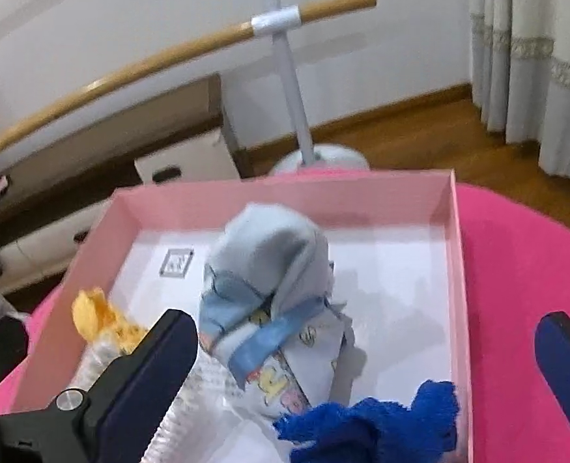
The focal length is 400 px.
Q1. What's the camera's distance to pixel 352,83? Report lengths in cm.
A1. approx. 150 centimetres

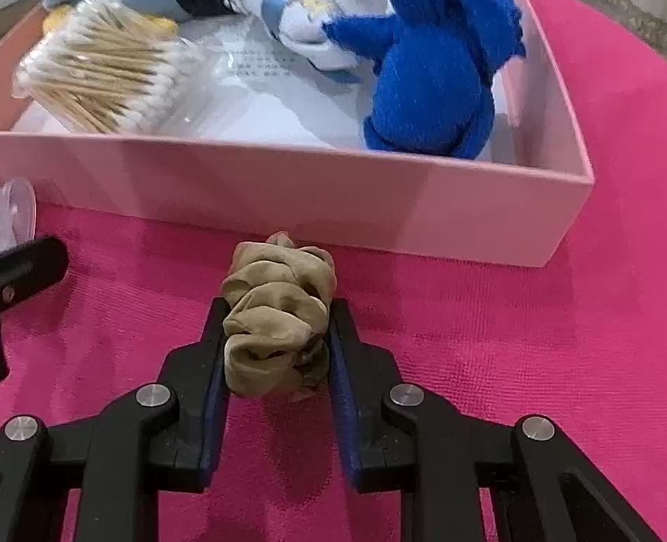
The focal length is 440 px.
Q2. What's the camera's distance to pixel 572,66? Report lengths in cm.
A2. approx. 20 centimetres

